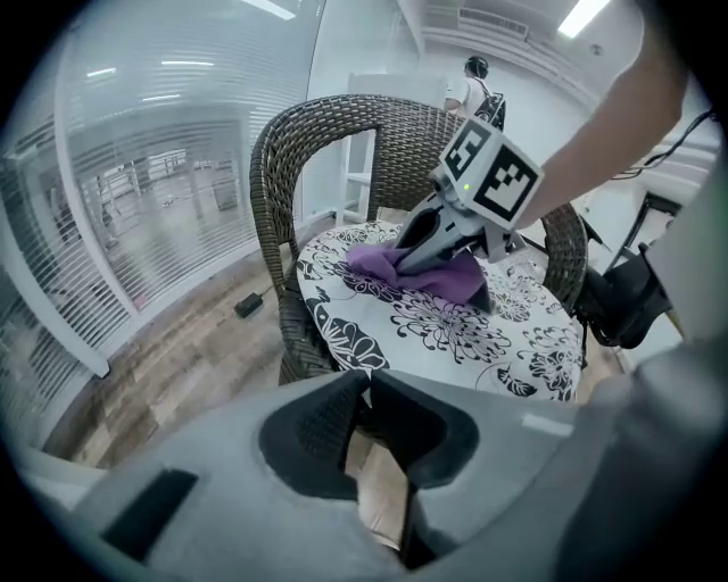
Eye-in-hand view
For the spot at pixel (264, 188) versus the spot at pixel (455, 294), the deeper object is the spot at pixel (455, 294).
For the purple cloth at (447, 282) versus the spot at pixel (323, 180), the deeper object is the spot at pixel (323, 180).
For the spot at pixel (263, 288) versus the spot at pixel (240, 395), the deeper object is the spot at pixel (263, 288).
